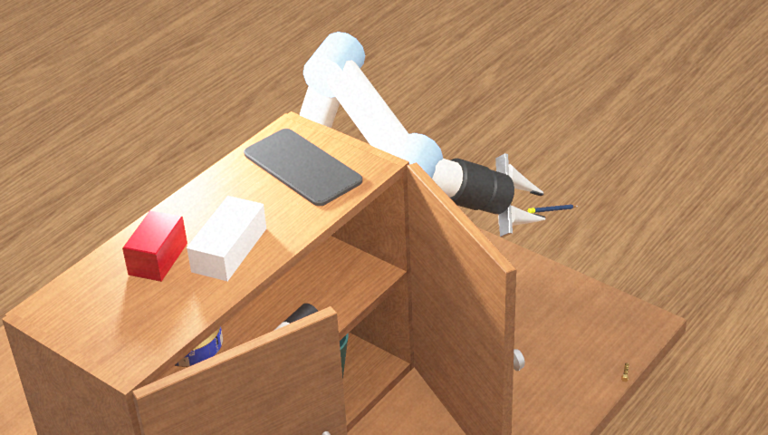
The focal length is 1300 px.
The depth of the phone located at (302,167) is 1.6m.
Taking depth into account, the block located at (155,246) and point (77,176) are 2.1m apart.
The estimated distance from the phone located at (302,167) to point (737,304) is 1.7m.
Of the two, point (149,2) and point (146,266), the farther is point (149,2).
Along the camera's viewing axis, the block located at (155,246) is 1.5m out.
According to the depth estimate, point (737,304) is 3.0m from the camera.
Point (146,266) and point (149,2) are 2.9m apart.
